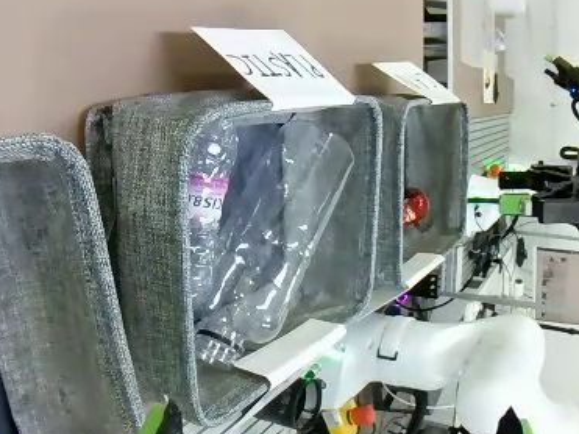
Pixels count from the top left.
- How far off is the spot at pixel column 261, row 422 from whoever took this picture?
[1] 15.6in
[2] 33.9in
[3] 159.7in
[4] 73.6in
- 2
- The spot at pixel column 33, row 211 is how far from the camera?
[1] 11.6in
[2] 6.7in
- 1
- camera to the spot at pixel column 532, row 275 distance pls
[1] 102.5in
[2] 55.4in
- 1
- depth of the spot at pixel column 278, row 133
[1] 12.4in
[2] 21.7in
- 2
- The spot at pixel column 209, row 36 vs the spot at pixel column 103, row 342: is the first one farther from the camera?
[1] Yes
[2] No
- 1
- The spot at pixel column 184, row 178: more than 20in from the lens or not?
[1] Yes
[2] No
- 2
